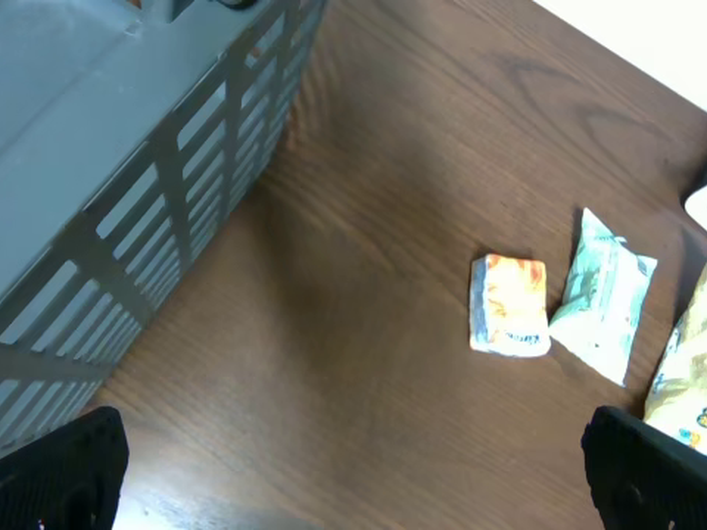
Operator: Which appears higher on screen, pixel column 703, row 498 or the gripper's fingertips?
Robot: the gripper's fingertips
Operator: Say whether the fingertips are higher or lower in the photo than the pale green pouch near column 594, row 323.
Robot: lower
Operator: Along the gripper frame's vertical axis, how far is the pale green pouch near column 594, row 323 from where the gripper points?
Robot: down: 127 mm
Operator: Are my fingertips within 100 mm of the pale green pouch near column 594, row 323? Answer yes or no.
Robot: no
